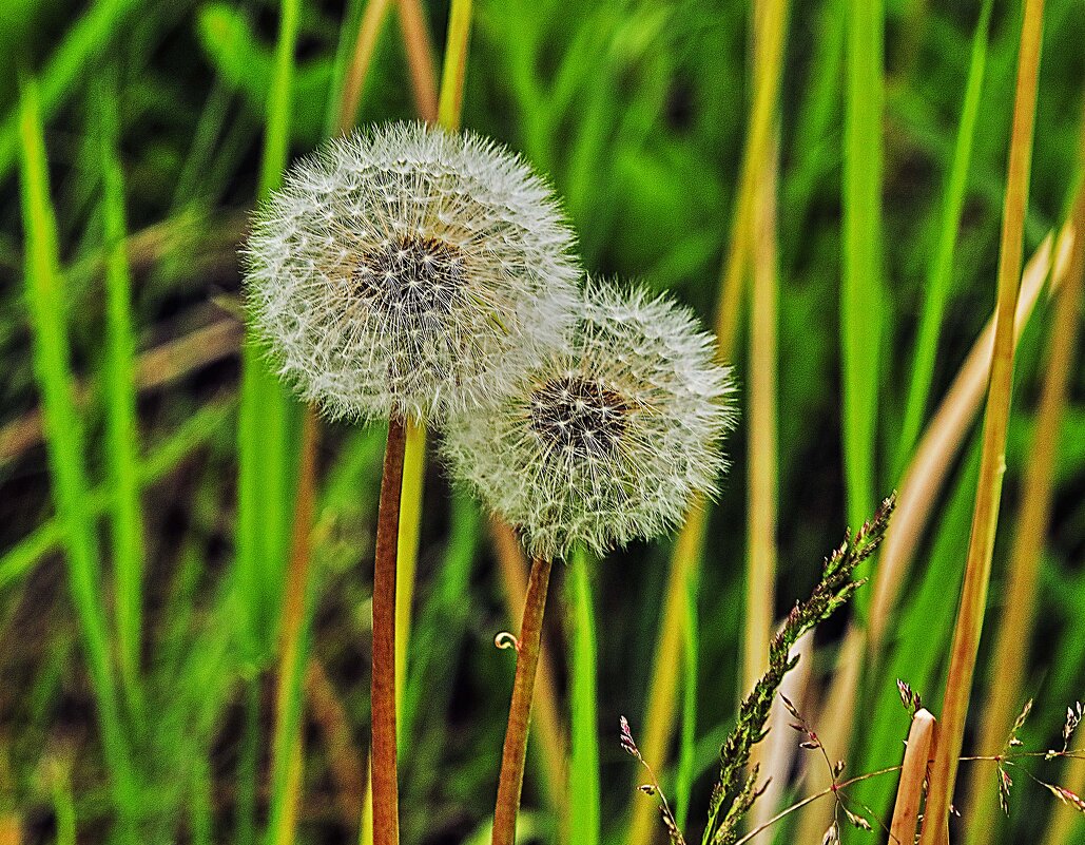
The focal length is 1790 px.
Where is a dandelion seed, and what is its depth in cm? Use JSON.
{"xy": [410, 273], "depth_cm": 22.1}
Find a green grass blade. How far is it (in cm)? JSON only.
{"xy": [69, 441], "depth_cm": 31.2}
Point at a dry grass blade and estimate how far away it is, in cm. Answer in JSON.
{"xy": [950, 439], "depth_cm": 30.5}
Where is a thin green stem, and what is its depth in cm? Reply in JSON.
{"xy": [119, 401], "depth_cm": 31.2}
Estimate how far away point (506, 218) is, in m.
0.23
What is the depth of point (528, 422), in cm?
22.6
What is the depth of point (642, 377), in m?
0.23
